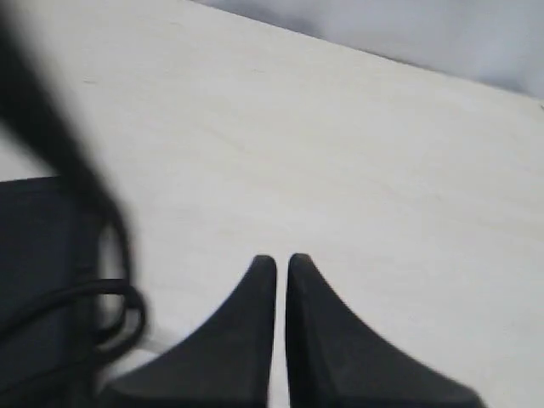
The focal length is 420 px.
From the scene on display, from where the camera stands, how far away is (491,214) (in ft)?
1.115

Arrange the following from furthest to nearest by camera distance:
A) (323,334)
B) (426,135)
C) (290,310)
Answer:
(426,135) > (290,310) > (323,334)

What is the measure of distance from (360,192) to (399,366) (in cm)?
27.7

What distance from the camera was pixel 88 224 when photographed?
238 millimetres

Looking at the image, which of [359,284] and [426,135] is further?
[426,135]

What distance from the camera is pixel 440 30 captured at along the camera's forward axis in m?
0.406

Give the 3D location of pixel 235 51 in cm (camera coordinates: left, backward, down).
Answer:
(3.4, -41.0, -13.2)

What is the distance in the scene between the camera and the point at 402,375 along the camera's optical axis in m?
0.060

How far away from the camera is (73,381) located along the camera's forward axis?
0.197 metres

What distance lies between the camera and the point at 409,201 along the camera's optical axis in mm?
336

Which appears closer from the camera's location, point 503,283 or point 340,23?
point 503,283

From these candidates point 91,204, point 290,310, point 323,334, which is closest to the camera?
point 323,334

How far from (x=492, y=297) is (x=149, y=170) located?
0.266m

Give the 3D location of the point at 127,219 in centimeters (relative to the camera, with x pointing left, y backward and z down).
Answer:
(10.0, -29.5, 2.3)

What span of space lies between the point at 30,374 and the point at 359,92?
1.102 ft

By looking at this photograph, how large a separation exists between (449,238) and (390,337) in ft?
0.315

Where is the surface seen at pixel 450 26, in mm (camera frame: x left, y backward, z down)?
(-169, -400, -151)

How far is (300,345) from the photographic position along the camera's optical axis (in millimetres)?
83

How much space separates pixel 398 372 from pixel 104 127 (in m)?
0.325

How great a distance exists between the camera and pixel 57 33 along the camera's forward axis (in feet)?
1.285

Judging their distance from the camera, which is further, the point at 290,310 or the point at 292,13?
the point at 292,13

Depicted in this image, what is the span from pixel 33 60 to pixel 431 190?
0.358m

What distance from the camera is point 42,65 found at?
367mm
